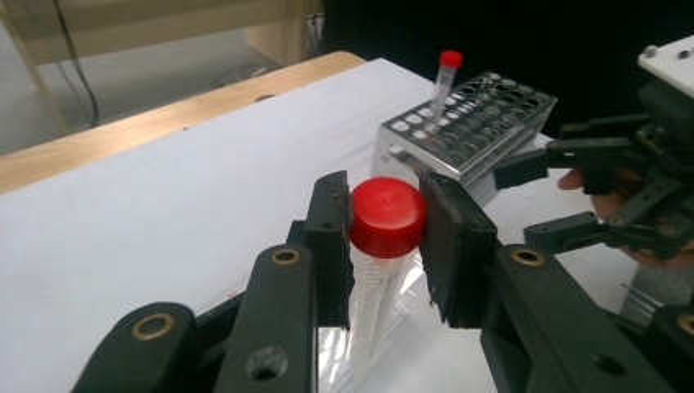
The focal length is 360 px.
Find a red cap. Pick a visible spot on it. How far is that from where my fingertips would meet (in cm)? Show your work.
Where the fingertips would meet: at (378, 202), depth ~ 11.2 cm
Red cap: at (388, 210), depth ~ 9.5 cm
Ahead = object depth - fingertip depth = 9.5 - 11.2 = -1.7 cm
Right of the fingertips ~ 0.1 cm
Down from the fingertips ~ 0.2 cm
Straight-line distance = sqrt(ahead**2 + right**2 + down**2) = sqrt((-1.7)**2 + 0.1**2 + 0.2**2) = 1.7 cm
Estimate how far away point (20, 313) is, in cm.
27.4
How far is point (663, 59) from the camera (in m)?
0.208
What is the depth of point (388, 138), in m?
0.380
